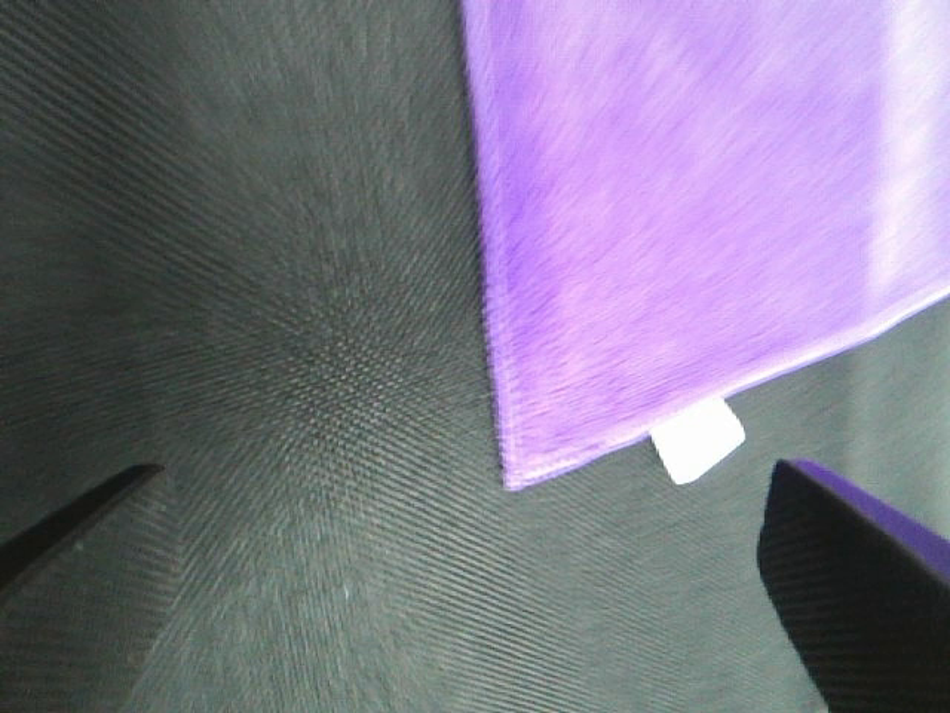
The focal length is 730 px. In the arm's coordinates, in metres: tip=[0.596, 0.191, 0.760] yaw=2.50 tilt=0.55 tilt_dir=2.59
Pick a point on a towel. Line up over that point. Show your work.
Towel: at (698, 193)
Where the gripper would land: (389, 441)
Gap right in the picture: about 0.083 m
Gap up in the picture: about 0.044 m
Picture right, in the arm's axes = (cos(yaw), sin(yaw)) = (cos(2.50), sin(2.50)) = (-0.801, 0.598)
Picture up, in the arm's axes = (-sin(yaw), cos(yaw)) = (-0.598, -0.801)
Move = gap right * picture right + gap up * picture up = 0.083 * (-0.801, 0.598) + 0.044 * (-0.598, -0.801) = (-0.093, 0.014) m
Target = tip + move = (0.596, 0.191) + (-0.093, 0.014) = (0.503, 0.205) m
Distance to move = sqrt((-0.093)^2 + 0.014^2) = 0.094 m
Lined up already (within 0.02 m)? 0.094 >= 0.02, so no
